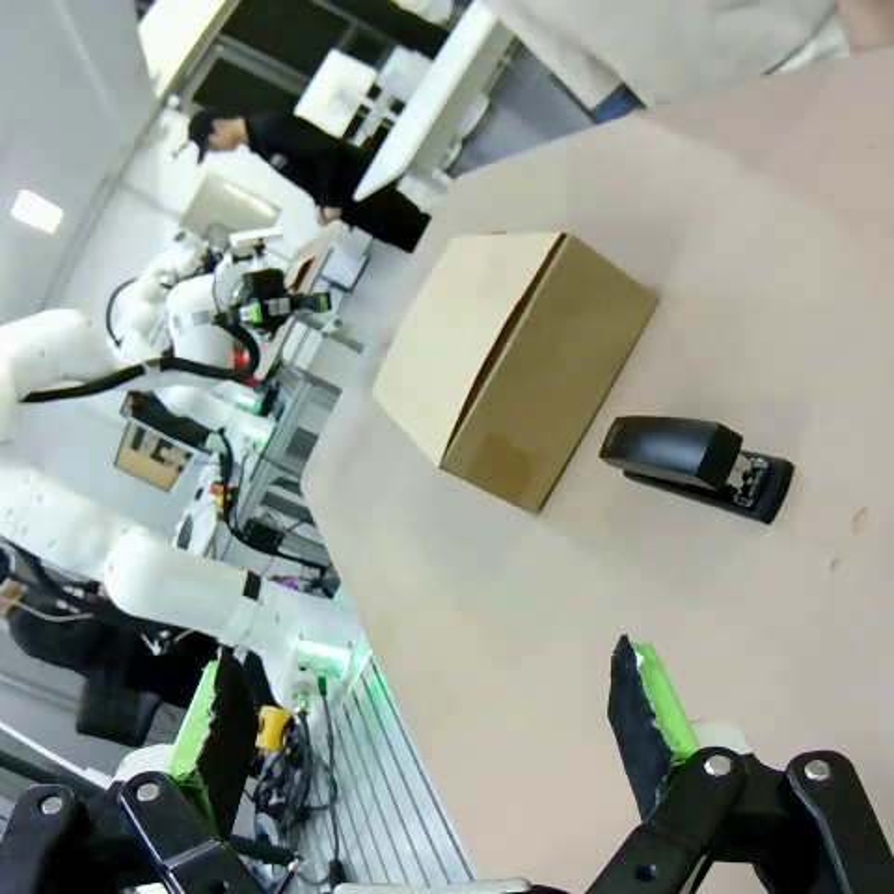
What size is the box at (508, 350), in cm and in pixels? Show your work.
Physical span ~ 18.2 cm
Edges: (441, 468), (572, 238)
Apparent span = sqrt((572 - 441)**2 + (468 - 238)**2) = 265 px
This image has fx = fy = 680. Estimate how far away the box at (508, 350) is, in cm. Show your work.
Distance from the camera = focal length * physical span / apparent span = 680 * 18.2 / 265 = 46.7 cm
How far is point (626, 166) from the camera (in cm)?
58.1
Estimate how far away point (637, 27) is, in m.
0.528
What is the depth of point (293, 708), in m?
1.002
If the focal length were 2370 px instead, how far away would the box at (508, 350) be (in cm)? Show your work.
Distance from the camera = focal length * physical span / apparent span = 2370 * 18.2 / 265 = 162.8 cm
